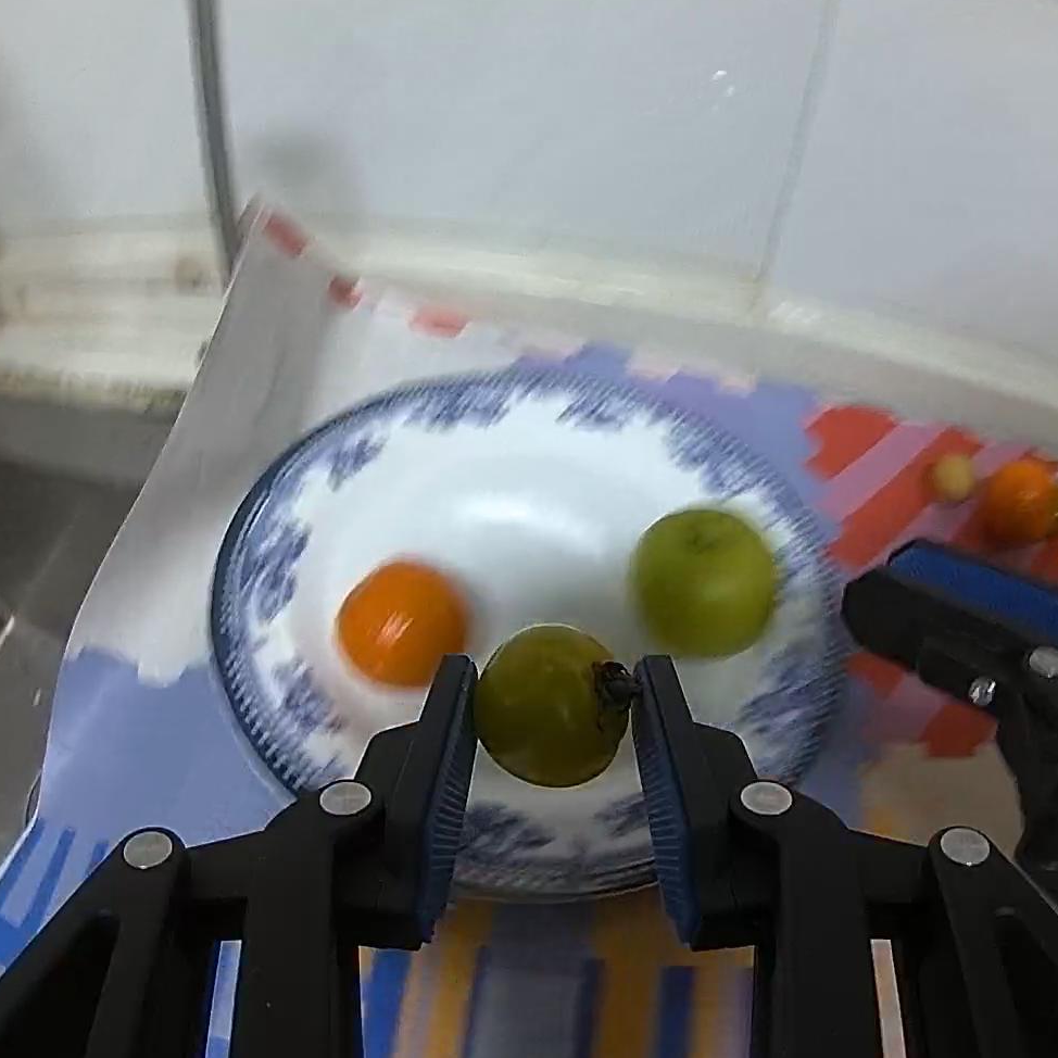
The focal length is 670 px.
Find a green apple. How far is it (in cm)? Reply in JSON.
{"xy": [702, 582], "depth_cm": 18.9}
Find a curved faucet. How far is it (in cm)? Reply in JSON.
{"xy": [208, 38], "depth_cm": 15.8}
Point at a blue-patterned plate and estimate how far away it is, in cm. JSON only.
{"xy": [302, 506], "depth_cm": 23.6}
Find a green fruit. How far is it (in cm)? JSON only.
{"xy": [546, 723], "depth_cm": 10.3}
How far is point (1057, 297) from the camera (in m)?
0.27
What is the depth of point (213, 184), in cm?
19.7
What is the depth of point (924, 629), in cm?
12.1
